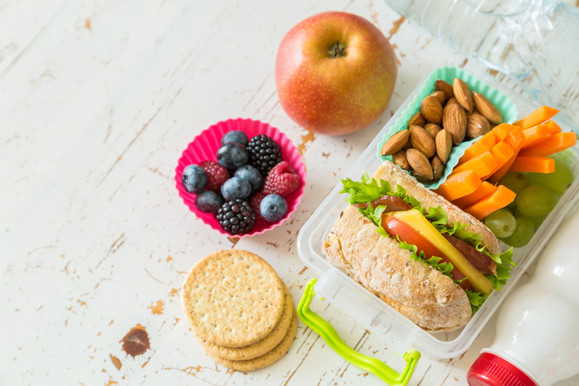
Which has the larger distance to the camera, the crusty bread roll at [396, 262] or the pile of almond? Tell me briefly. The pile of almond sits farther back.
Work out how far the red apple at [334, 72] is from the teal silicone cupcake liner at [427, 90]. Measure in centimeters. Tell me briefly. Roughly 6.0 centimetres in a straight line.
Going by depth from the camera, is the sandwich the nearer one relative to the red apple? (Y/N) Y
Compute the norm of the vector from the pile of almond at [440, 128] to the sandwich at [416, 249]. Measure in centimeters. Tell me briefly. About 8.4 centimetres apart.
